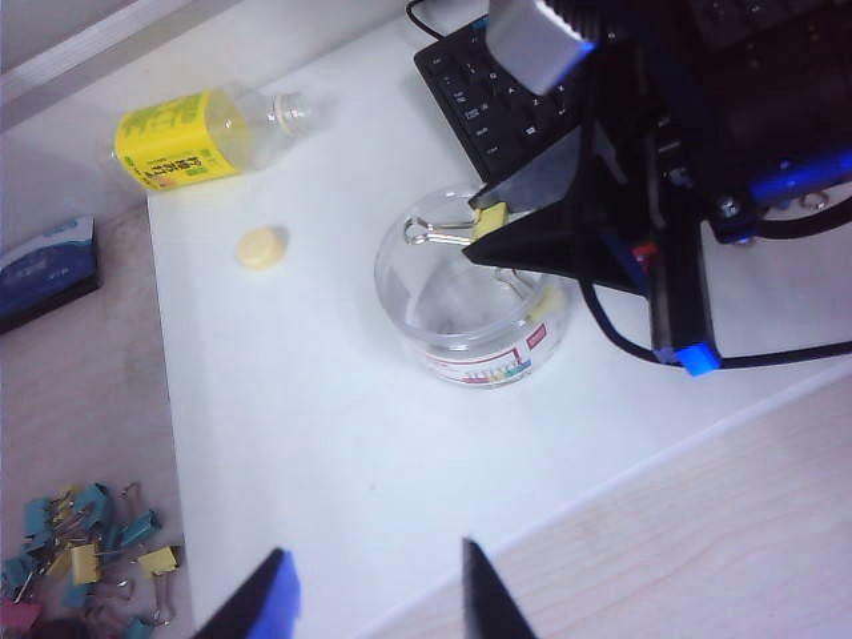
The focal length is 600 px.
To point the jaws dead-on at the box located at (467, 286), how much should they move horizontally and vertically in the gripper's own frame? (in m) Go 0.026 m right and 0.090 m down.
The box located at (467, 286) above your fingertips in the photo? Yes.
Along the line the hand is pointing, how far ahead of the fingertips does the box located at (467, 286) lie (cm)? 28.8 cm more.
